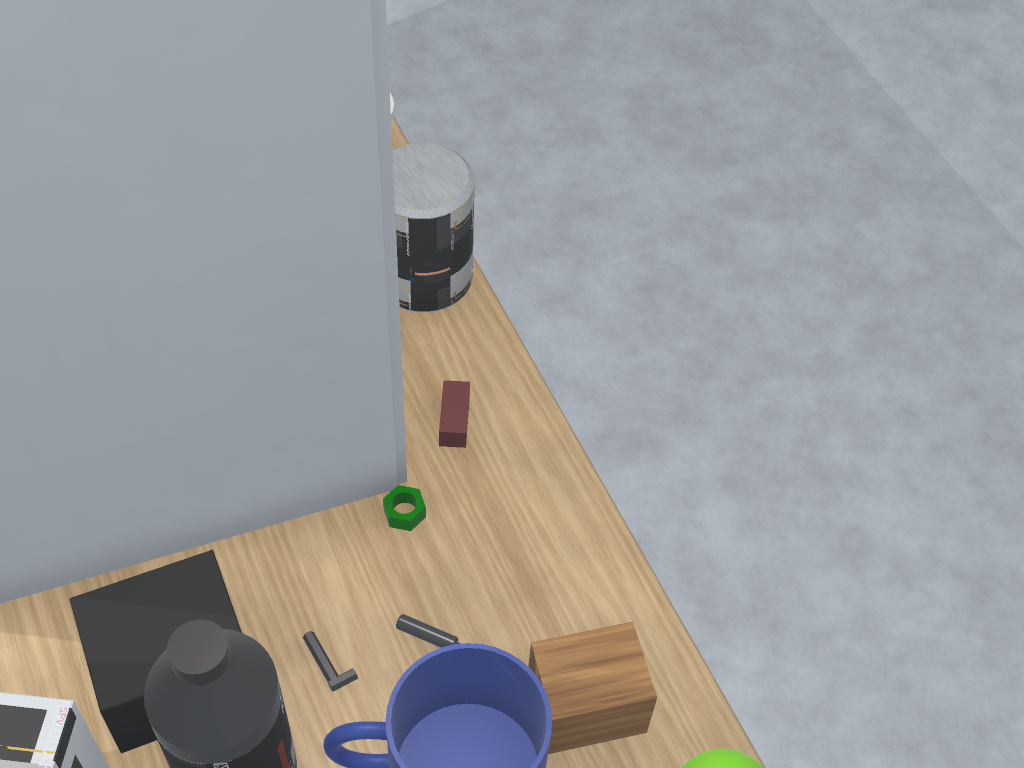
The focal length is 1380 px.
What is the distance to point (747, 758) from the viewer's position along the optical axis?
0.79 meters

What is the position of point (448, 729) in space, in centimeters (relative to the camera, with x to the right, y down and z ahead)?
(-3.9, 21.0, 84.0)

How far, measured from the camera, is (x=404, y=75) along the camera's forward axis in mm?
2086

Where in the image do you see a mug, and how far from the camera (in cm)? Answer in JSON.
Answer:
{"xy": [456, 715], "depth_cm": 84.6}

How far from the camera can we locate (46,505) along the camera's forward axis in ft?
2.69

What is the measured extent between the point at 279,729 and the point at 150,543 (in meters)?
0.19

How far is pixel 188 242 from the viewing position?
0.69 m

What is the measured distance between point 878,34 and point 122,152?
5.848 ft

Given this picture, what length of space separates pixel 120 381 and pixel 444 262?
302 millimetres

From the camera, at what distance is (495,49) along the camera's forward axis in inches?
83.82

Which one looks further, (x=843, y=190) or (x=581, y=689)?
(x=843, y=190)

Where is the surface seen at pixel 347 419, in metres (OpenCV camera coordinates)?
(-0.103, 0.022, 0.861)

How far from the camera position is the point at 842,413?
5.712 feet

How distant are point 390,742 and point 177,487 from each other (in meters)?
0.22

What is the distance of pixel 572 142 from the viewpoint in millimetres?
2013

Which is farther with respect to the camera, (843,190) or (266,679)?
(843,190)

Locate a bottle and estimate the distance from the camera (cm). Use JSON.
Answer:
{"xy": [218, 701], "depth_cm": 70.3}

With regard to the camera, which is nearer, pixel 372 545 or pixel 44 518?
pixel 44 518

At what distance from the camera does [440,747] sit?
83.4cm
